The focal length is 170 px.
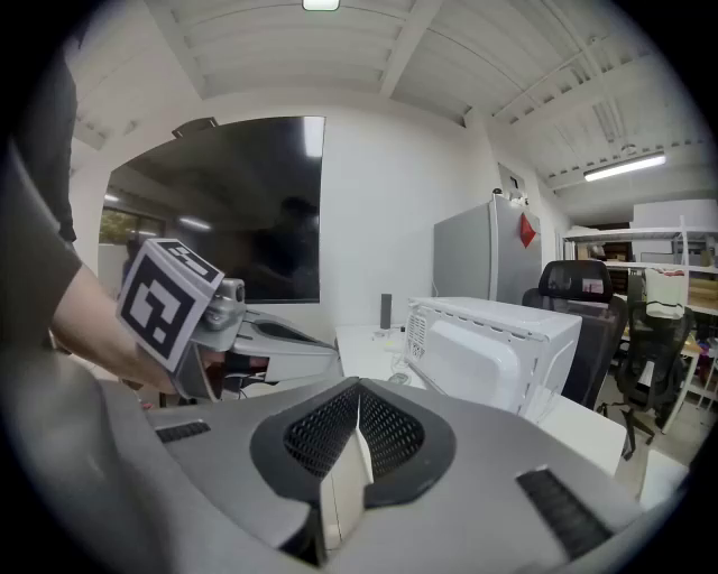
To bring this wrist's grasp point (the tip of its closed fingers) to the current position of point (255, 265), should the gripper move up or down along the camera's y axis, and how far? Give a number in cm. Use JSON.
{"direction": "up", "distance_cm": 12.8}

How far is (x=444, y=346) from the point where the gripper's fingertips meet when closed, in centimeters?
35.2

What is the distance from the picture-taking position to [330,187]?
100.2 centimetres

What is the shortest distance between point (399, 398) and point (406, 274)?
1.140m

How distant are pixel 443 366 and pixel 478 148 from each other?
6.374 feet

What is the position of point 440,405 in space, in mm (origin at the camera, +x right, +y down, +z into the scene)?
(36, 53, 63)

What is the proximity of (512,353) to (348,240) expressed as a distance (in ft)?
3.281

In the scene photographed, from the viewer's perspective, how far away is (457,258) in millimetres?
944

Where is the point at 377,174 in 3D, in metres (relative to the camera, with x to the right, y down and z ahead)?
(0.117, -0.805, 1.052)

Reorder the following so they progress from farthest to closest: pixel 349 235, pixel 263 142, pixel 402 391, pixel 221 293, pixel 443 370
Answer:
pixel 349 235 → pixel 263 142 → pixel 443 370 → pixel 221 293 → pixel 402 391

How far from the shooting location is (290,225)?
1.627 ft

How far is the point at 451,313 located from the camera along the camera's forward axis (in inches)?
15.16

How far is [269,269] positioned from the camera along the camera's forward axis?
1.616ft

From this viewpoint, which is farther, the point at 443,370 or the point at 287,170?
the point at 287,170

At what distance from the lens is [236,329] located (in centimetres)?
11.3

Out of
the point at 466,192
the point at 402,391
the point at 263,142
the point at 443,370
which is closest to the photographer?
the point at 402,391

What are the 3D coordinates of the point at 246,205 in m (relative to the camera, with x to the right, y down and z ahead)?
(-0.367, -0.267, 0.449)

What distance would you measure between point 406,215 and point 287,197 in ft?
2.883

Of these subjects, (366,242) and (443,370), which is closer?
(443,370)

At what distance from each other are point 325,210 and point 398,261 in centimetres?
59.4

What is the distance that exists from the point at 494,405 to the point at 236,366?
1.264 feet

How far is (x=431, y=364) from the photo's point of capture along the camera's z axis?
442 mm

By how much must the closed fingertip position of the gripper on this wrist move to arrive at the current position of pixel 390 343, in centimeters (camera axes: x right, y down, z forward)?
(15.8, 22.2, 71.1)

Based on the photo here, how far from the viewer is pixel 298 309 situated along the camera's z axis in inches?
40.76

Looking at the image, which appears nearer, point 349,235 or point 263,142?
point 263,142

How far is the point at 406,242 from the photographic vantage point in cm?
114.0

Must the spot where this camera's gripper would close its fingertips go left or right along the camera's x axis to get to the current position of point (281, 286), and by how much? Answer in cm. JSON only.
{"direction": "left", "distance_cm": 24.6}
